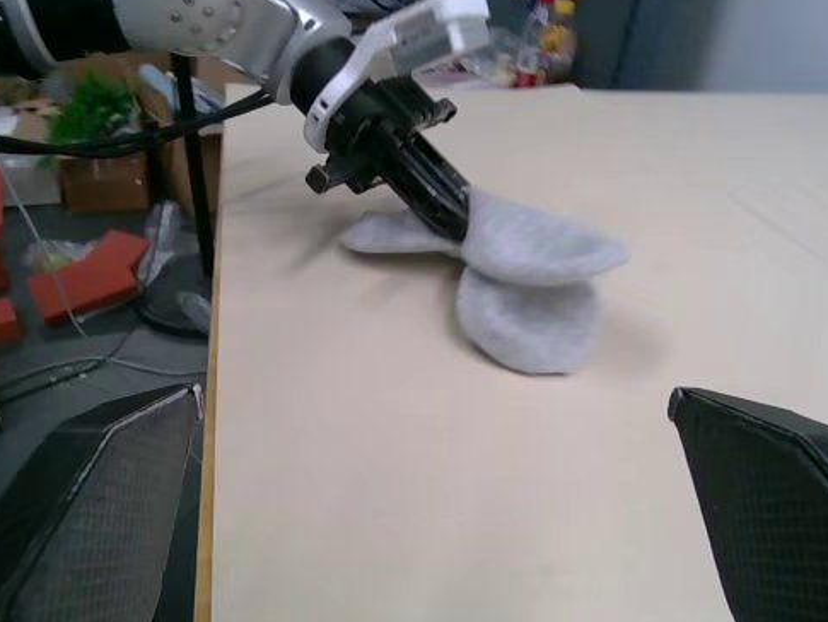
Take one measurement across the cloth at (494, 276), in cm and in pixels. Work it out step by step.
Actual size ~ 14.6 cm
Opposite edges: (359, 222), (599, 318)
Size in the image = sqrt((599 - 359)**2 + (318 - 222)**2) = 258 px
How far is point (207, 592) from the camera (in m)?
0.205
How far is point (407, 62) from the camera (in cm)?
33.5
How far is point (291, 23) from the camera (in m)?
0.342
